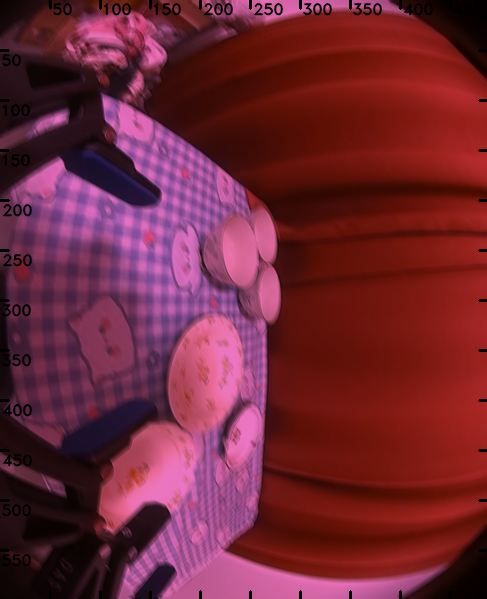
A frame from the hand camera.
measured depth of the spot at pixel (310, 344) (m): 0.576
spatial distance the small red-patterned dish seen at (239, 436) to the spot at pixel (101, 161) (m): 0.602
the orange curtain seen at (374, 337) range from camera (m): 0.474
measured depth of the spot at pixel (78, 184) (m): 0.208
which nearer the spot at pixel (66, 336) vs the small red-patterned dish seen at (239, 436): spot at pixel (66, 336)
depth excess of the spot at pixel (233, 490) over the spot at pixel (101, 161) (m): 0.448
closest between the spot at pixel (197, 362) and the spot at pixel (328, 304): spot at pixel (197, 362)
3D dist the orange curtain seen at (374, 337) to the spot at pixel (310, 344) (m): 0.173
